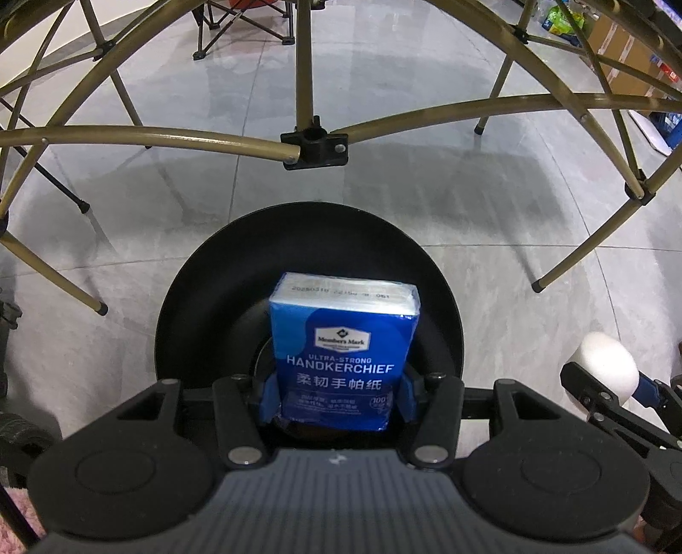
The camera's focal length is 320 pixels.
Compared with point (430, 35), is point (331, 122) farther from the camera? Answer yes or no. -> no
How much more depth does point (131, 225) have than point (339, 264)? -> ~27.7 cm
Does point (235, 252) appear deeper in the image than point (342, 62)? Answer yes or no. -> no
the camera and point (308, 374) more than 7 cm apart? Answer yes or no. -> yes
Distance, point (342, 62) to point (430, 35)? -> ~47.5 cm
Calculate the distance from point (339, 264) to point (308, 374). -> ~15.2 cm
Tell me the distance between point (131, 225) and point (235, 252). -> ~45.7 cm
